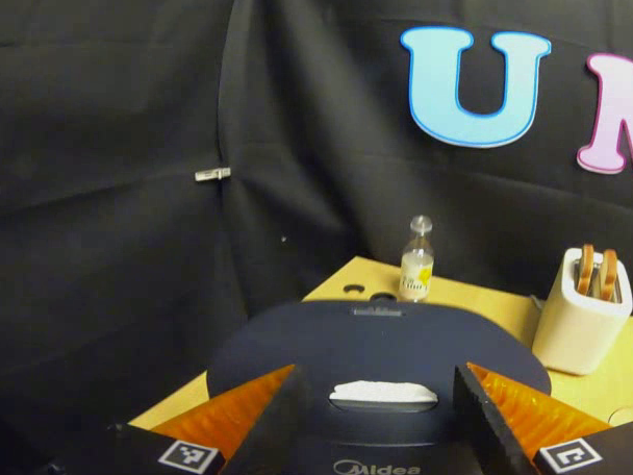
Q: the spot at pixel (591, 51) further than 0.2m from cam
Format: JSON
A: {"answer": true}
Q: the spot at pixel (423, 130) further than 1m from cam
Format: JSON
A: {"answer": false}
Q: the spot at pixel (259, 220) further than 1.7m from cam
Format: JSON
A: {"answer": false}
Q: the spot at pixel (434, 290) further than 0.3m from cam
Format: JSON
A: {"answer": true}
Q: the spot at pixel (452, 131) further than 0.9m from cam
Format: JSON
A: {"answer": false}
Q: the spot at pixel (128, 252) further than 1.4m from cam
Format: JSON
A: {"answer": false}
